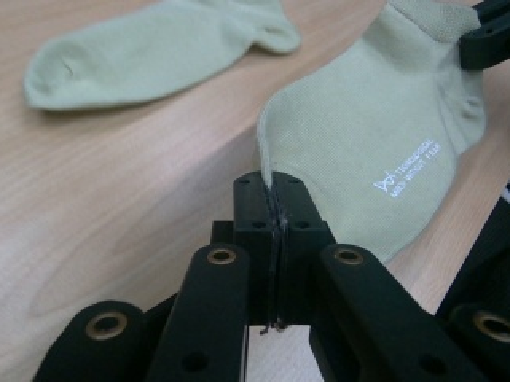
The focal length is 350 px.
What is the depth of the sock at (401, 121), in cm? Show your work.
Actual size ≈ 7.4 cm
Opposite edges: (328, 64), (456, 165)
Size in pixels = √((456 − 328)² + (165 − 64)²) = 163 px
Distance = focal length × actual size ÷ size in pixels = 350 × 7.4 ÷ 163 = 15.9 cm
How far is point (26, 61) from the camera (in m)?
0.19
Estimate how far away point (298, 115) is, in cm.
14.5
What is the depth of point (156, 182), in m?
0.17
